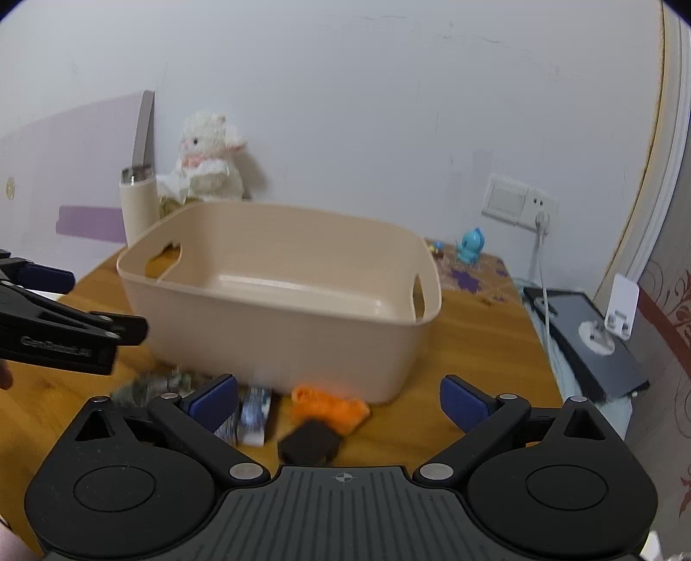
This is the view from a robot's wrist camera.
- Which object, the spot at <208, 249> or the spot at <424, 446>, has more distance to the camera?
- the spot at <208, 249>
- Which object, the spot at <139, 153> or the spot at <255, 448>, has more distance to the camera?
- the spot at <139, 153>
- What depth would a depth sensor at the camera report for the spot at <483, 222>?
- around 62.9 centimetres
- What's the depth of the spot at <538, 194> in this frame?
- around 56.5 centimetres
- At what distance from the camera does the spot at <478, 195> appear?
- around 60.0 centimetres
